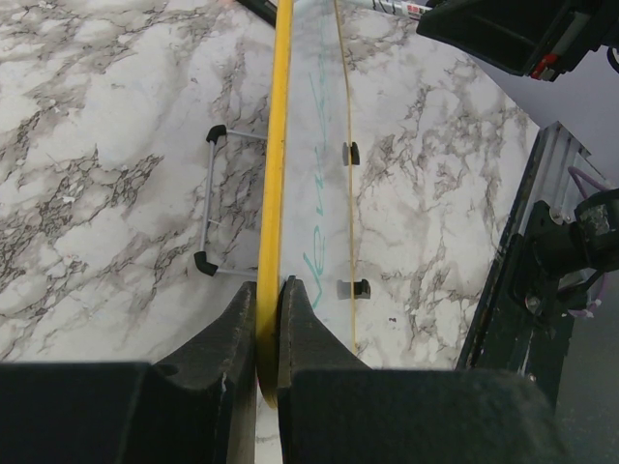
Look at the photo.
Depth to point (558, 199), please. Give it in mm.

Approx. 679 millimetres

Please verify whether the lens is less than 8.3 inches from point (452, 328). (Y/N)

N

